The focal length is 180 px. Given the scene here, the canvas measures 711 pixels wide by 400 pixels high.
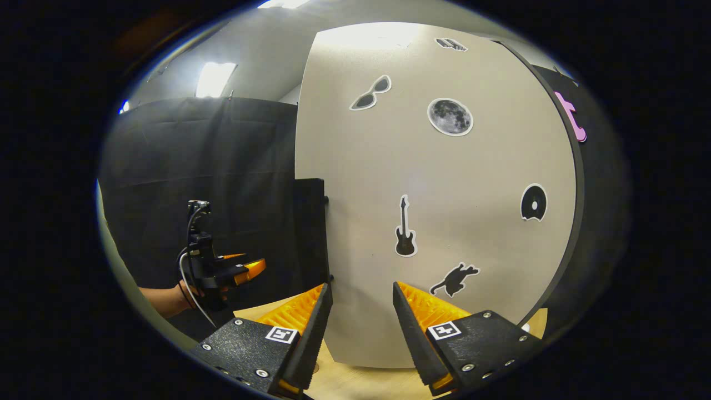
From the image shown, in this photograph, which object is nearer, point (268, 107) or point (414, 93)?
point (414, 93)

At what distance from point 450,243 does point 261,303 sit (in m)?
1.04

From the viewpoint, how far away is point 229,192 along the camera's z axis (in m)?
0.74

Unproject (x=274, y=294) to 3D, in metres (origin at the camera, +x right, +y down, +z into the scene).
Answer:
(-0.453, 0.561, 0.795)

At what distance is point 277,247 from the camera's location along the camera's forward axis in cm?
86.9

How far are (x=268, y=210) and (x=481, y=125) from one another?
0.98m

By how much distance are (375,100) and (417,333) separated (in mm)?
186

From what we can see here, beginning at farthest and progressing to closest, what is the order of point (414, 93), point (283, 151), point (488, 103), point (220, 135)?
point (283, 151)
point (220, 135)
point (414, 93)
point (488, 103)

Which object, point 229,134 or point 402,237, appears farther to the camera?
point 229,134

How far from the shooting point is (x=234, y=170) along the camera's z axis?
2.535ft

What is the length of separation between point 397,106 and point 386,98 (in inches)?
0.57

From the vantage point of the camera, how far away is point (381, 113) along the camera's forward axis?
0.13 m

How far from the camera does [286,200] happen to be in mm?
956

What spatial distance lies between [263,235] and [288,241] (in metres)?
0.14

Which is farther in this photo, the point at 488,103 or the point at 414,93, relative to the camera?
the point at 414,93

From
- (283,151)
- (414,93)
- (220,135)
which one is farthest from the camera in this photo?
(283,151)

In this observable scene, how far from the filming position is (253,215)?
2.685 feet

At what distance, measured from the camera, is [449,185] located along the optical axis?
105mm

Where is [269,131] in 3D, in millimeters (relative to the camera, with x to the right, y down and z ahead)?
(-547, -514, 933)

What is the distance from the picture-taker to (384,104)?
0.404ft

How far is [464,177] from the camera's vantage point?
9.8cm

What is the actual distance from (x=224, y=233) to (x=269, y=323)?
0.87m

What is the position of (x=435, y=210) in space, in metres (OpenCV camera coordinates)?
(0.053, 0.005, 0.113)
